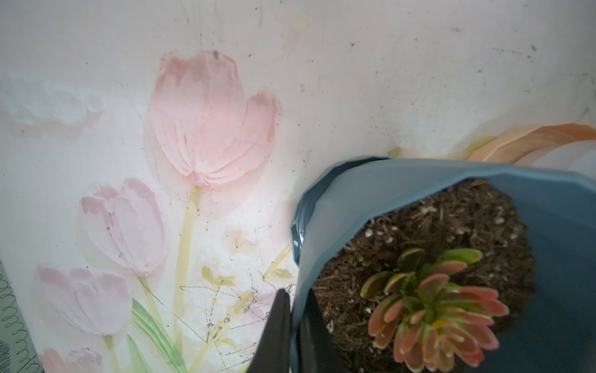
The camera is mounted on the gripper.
The surface at (60, 131) appears at a camera distance of one hundred eighty-eight millimetres.
In camera coordinates, the surface at (530, 93) has a depth of one hundred sixty-seven millimetres.
The surface at (178, 238) appears at a camera distance of two hundred fourteen millimetres.
